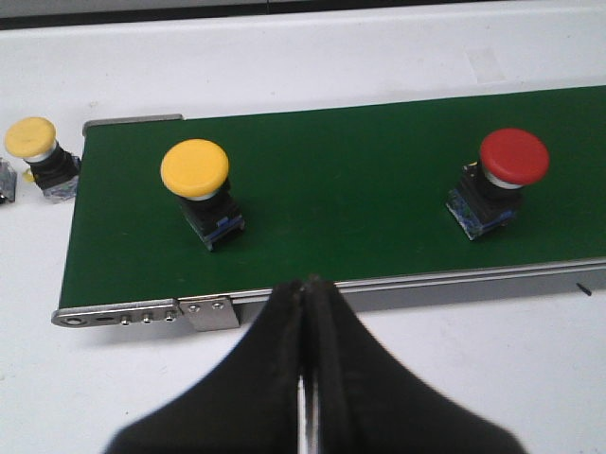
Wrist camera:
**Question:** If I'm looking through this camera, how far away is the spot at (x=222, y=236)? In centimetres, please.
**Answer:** 31.4

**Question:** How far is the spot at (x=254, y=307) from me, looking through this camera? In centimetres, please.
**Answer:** 37.0

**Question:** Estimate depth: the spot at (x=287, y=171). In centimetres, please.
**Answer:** 35.0

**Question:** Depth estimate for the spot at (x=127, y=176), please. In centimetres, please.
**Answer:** 34.7

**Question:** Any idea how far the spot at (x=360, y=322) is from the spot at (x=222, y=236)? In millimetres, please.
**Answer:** 229

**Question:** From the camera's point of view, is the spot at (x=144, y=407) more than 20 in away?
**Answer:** no

